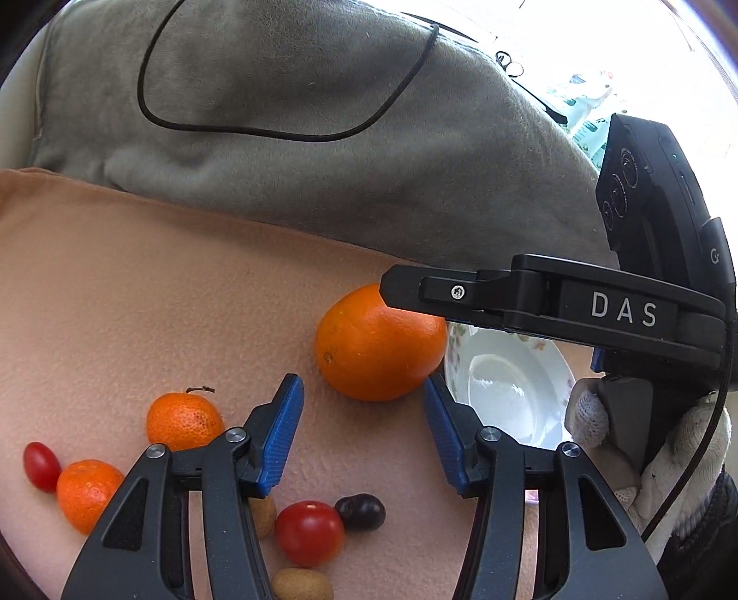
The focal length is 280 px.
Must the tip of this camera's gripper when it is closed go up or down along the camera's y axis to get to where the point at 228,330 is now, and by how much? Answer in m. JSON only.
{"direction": "up", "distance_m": 0.021}

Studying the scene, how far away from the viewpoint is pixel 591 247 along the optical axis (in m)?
0.231

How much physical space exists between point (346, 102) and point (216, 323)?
0.501ft

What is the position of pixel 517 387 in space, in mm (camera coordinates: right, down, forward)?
(136, 72, 218)

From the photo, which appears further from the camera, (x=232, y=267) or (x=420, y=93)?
(x=232, y=267)

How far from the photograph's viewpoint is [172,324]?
135 mm

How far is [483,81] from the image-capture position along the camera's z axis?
0.423 feet

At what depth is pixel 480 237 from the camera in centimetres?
21.8

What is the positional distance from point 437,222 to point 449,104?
0.088 m

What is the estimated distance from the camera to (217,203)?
6.82 inches

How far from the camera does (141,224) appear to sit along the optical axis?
6.23 inches

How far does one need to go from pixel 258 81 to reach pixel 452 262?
21.3 centimetres

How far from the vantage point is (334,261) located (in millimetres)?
219

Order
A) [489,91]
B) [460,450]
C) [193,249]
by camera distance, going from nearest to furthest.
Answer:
[460,450] < [489,91] < [193,249]

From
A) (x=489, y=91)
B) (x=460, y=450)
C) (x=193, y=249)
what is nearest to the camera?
(x=460, y=450)

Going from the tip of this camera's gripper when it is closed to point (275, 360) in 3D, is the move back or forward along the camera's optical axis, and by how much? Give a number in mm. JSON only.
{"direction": "forward", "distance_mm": 23}

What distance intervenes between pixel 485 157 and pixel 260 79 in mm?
151

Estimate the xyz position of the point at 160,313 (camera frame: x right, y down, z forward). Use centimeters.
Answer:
(-11.9, 0.4, 13.5)

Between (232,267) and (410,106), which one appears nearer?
(410,106)

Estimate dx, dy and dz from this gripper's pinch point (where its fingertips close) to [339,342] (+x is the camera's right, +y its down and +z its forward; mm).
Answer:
(-11, -18, 2)

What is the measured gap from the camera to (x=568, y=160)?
0.530ft

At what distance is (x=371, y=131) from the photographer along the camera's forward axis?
0.492 ft

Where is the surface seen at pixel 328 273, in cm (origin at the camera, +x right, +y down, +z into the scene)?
(-2.6, -2.4, 20.9)

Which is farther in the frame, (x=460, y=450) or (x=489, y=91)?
(x=489, y=91)

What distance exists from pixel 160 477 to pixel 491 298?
0.101 meters

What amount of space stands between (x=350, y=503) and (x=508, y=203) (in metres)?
0.223

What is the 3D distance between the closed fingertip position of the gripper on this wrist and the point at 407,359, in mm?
23
